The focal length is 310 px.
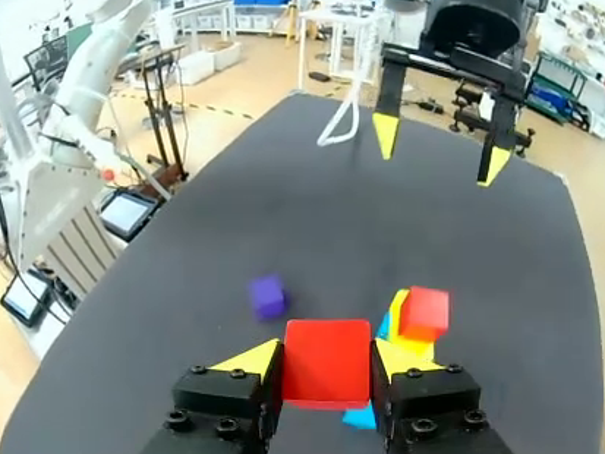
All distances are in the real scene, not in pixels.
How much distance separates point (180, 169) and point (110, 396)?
1525 mm

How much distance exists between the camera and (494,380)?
258mm

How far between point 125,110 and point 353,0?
2.313 metres

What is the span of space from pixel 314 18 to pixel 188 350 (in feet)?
7.043

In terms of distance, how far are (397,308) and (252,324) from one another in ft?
0.511

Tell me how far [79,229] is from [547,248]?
2.936 ft

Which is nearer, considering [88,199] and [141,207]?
[88,199]

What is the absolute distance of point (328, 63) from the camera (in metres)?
2.994

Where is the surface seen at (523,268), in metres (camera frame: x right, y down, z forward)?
(0.312, 0.060, 0.357)

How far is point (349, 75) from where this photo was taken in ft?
8.808

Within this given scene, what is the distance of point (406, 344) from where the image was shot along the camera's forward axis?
21.0 cm

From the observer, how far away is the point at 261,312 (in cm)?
30.9

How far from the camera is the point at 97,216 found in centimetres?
59.3

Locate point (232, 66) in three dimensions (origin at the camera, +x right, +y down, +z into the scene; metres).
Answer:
(-0.789, -1.704, 2.944)

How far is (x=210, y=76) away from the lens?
9.002 ft

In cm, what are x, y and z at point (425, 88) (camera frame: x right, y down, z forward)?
(120.5, -141.2, 272.5)

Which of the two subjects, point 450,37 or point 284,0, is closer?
point 450,37

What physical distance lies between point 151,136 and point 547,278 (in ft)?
7.654

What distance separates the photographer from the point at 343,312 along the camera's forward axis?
0.325m

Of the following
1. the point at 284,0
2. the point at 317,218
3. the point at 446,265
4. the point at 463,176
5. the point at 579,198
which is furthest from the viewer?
the point at 284,0

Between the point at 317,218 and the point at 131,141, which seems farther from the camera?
the point at 131,141

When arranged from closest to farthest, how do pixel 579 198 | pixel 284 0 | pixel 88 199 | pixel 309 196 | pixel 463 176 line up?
pixel 309 196
pixel 463 176
pixel 88 199
pixel 579 198
pixel 284 0

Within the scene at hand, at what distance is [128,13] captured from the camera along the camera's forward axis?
477mm
